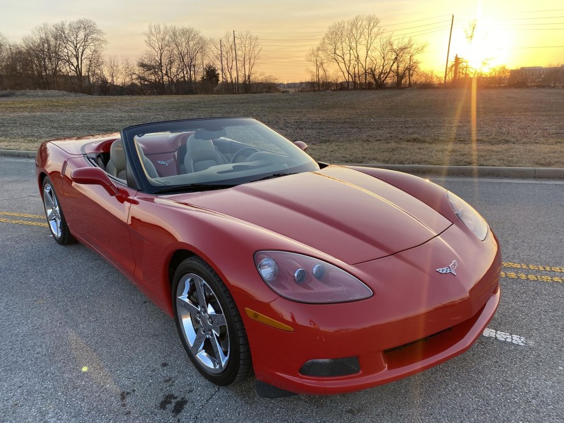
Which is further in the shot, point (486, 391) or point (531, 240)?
point (531, 240)

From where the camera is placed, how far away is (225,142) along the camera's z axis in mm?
3416

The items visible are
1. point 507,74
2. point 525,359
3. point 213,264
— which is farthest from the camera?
point 507,74

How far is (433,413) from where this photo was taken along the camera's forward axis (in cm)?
185

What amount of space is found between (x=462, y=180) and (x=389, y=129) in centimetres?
749

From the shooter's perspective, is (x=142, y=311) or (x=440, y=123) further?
(x=440, y=123)

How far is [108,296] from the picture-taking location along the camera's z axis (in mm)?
3092

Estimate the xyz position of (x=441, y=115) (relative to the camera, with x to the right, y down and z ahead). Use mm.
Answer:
(7447, -4473, 18465)

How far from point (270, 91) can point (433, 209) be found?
220 ft

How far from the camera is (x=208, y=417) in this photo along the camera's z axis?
6.19ft

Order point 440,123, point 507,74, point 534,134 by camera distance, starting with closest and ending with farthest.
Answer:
point 534,134
point 440,123
point 507,74

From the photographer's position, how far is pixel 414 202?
259 centimetres

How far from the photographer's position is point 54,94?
50553 millimetres

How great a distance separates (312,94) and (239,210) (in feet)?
150

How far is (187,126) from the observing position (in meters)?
3.27

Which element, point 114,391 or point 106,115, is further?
point 106,115

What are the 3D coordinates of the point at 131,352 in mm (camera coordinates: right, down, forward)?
(-913, 856, 2399)

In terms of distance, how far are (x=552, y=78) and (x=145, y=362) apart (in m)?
58.7

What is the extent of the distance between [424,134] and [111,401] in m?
11.6

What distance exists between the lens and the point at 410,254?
76.0 inches

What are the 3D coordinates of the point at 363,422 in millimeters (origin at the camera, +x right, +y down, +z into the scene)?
(373, 967, 1812)

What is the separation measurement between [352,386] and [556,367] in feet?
4.20

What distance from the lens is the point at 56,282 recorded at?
11.0 ft
